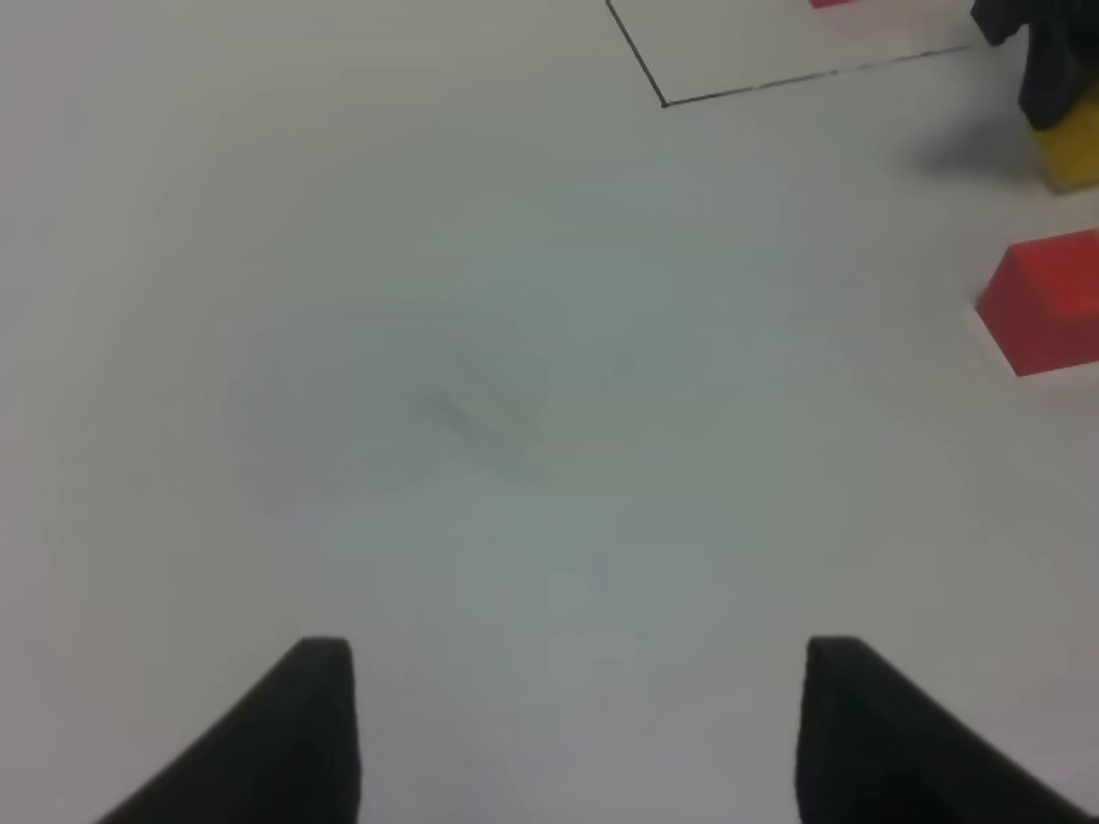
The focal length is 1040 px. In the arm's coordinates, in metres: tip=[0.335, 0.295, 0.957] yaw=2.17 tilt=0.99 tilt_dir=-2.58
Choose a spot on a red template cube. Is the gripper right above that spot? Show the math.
Red template cube: at (1039, 301)
Where the gripper would land: below the picture
Error right in the picture ≈ 0.201 m
Error up in the picture ≈ 0.223 m
Picture right, in the arm's axes = (cos(yaw), sin(yaw)) = (cos(2.17), sin(2.17)) = (-0.564, 0.826)
Picture up, in the arm's axes = (-sin(yaw), cos(yaw)) = (-0.826, -0.564)
Move = error right · picture right + error up · picture up = 0.201 · (-0.564, 0.826) + 0.223 · (-0.826, -0.564) = (-0.298, 0.040) m
Goal = tip + move = (0.335, 0.295) + (-0.298, 0.040) = (0.037, 0.335) m
Length of the move = √((-0.298)² + 0.040²) = 0.301 m
Lined up (within 0.02 m)? 0.301 ≥ 0.02, so no
